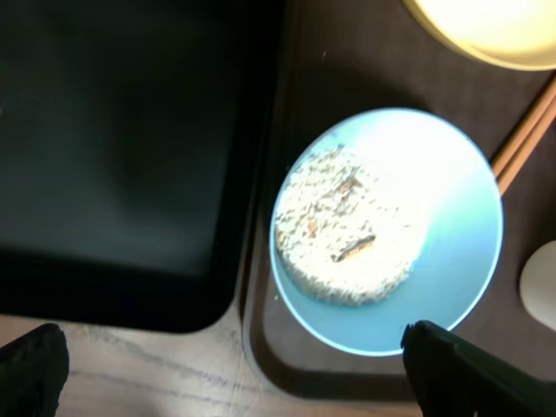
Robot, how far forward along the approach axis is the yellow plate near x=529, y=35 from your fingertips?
7.1 inches.
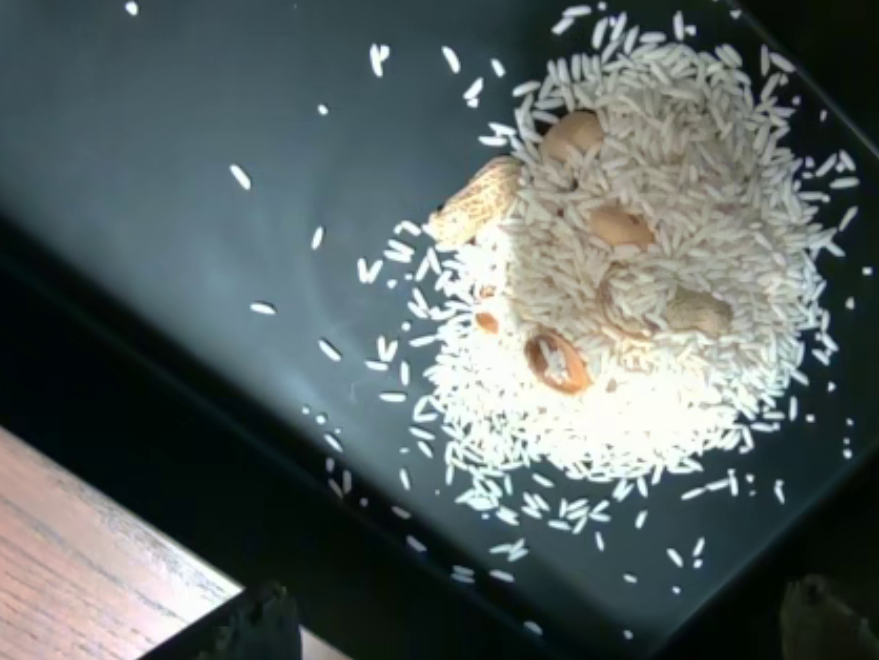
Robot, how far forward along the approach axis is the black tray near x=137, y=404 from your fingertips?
3.2 inches.
